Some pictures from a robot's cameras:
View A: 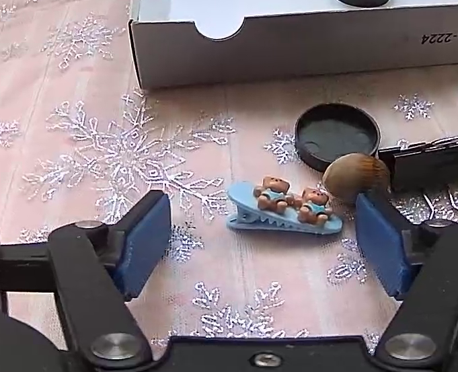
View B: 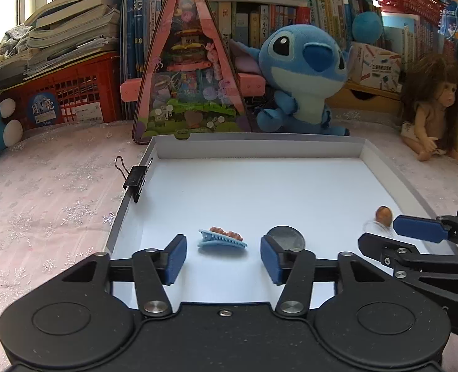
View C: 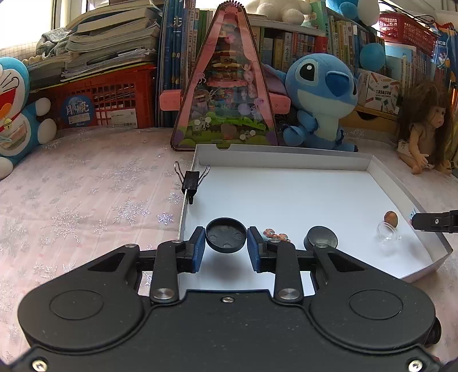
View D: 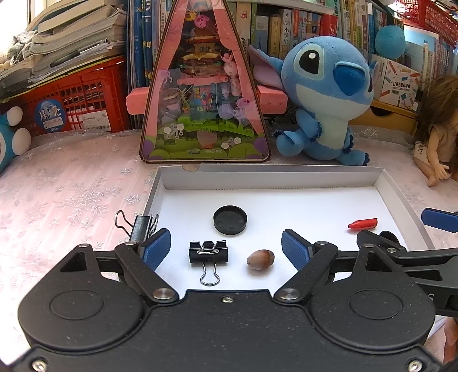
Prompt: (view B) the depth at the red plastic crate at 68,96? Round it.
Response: Roughly 35 cm.

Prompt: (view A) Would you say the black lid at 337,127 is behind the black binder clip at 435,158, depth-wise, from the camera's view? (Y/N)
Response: Y

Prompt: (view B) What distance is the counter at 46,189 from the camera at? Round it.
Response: 23 cm or so.

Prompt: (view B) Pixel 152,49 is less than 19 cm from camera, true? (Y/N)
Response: N

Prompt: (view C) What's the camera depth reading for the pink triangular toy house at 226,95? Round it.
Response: 33 cm.

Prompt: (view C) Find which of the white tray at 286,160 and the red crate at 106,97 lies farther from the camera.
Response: It's the red crate.

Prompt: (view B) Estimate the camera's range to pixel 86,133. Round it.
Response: Depth: 36 cm.

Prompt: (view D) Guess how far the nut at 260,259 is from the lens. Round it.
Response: Its depth is about 17 cm.

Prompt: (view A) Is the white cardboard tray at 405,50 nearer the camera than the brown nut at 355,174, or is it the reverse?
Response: The brown nut is closer to the camera.

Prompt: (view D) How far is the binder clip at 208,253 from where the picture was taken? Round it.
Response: It's roughly 17 cm from the lens.

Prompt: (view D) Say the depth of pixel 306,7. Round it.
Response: Roughly 26 cm.

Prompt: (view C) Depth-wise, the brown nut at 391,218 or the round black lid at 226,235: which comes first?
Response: It looks like the round black lid is nearer.

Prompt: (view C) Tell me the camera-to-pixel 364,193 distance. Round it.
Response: I'd say 27 cm.

